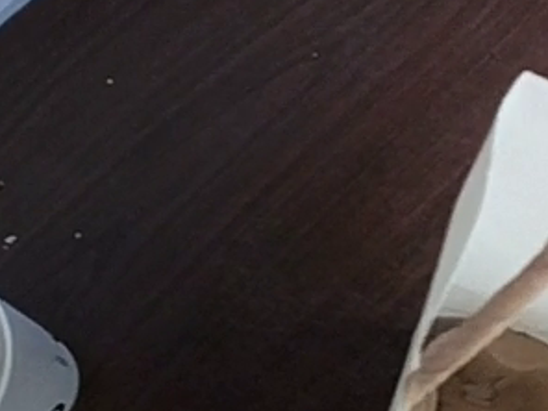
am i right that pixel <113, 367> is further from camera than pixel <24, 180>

No

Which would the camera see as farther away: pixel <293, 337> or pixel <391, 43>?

Pixel <391, 43>

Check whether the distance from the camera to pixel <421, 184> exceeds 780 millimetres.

No

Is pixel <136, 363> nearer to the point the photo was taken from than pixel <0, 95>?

Yes

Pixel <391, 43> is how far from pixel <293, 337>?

225 millimetres

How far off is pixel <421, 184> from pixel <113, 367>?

230 millimetres

